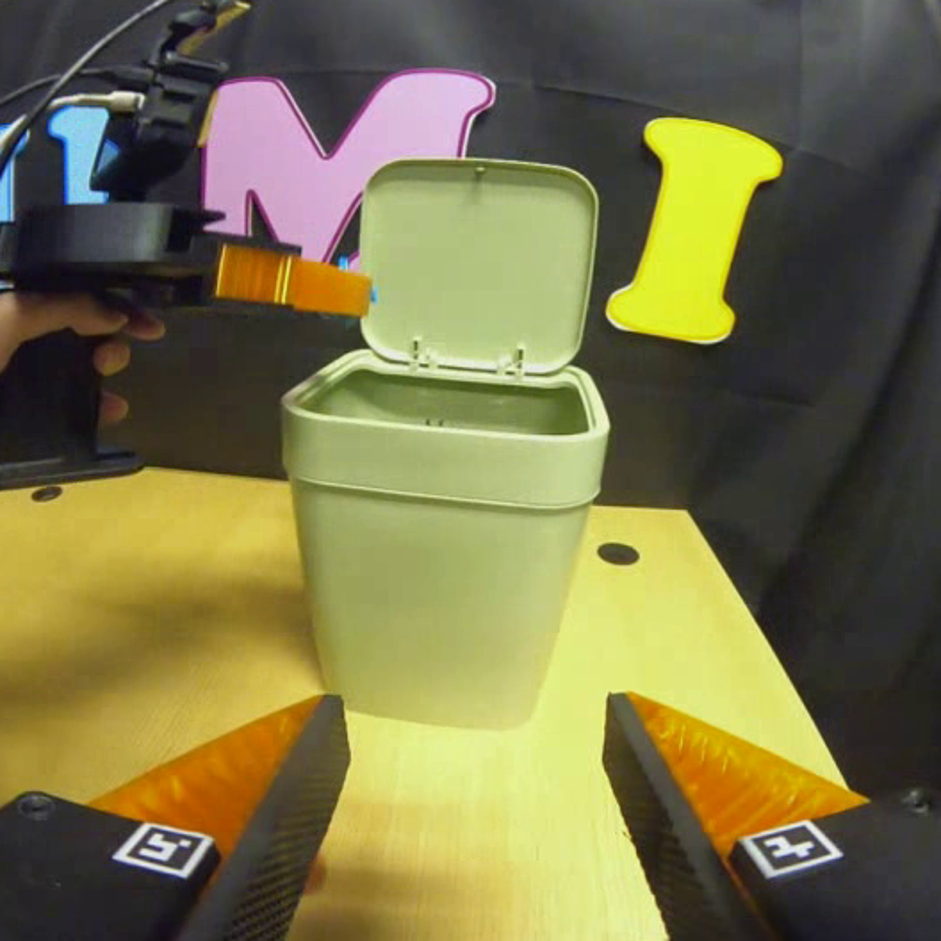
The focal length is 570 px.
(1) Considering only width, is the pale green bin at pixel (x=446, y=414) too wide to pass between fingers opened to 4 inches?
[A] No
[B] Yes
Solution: B
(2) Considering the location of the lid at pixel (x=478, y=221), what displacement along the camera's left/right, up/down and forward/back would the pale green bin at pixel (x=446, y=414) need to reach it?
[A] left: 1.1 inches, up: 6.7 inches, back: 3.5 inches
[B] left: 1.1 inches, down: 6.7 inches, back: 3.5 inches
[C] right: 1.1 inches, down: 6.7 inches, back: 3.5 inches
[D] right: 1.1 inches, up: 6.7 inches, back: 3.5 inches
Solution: D
